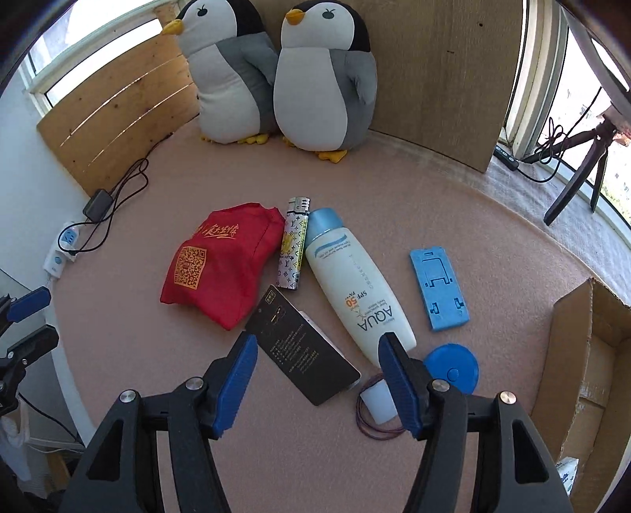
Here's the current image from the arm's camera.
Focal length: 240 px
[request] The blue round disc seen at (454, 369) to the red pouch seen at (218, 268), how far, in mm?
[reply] 202 millimetres.
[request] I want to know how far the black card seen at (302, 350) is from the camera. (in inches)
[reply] 6.8 inches.
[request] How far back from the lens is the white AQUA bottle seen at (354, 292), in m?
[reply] 0.179 metres.
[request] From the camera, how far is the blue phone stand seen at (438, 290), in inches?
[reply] 7.4 inches.
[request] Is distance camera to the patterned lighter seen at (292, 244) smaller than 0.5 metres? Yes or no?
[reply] Yes.
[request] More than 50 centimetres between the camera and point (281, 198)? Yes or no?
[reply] No.
